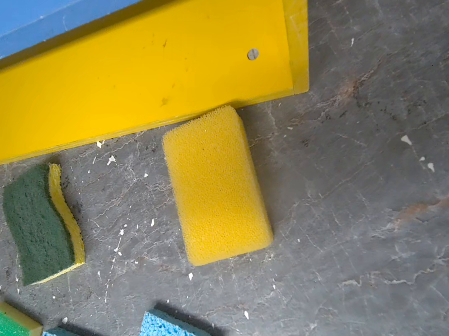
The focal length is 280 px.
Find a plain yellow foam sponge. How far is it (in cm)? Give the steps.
Position in the image: (224, 221)
Endpoints: (196, 119), (233, 256)
Apparent size = √((233 − 196)² + (256 − 119)²) = 142 px
Physical size ≈ 11.2 cm
Depth = focal length × physical size ÷ apparent size = 280 × 11.2 ÷ 142 = 22.1 cm
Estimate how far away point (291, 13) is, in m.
0.148
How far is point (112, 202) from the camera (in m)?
0.290
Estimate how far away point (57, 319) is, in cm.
30.3
